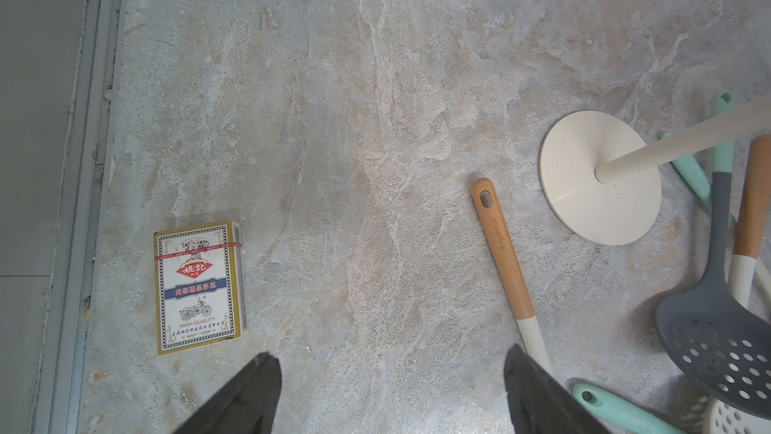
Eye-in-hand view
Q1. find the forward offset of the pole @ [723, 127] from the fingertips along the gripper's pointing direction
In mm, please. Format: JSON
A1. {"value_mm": 131}

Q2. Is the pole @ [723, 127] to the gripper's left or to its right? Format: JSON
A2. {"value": "right"}

